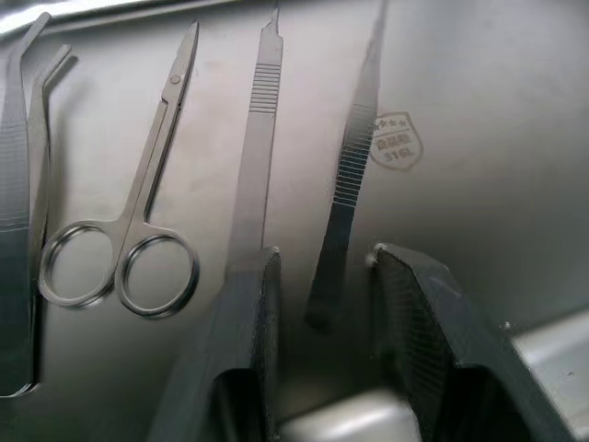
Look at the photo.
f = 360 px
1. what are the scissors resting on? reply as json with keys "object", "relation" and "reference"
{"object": "scissors", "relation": "on", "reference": "metal tray"}
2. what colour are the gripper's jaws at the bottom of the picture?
dark grey
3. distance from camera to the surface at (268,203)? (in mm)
117 mm
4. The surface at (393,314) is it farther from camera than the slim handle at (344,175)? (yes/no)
no
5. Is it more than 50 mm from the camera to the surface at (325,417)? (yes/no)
yes
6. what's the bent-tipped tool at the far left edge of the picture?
a pair of tweezers
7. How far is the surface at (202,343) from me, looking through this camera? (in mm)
64 mm
